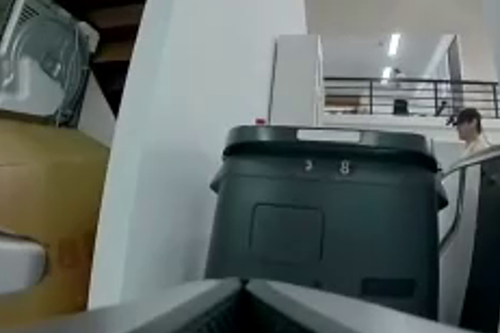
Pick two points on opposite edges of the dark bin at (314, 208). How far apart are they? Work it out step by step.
True size: about 49.4 cm
Opposite edges: (217, 210), (435, 227)
Apparent size = sqrt((435 - 217)^2 + (227 - 210)^2) = 219 px
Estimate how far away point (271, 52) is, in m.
1.935
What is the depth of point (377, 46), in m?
6.010
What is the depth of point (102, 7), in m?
2.185
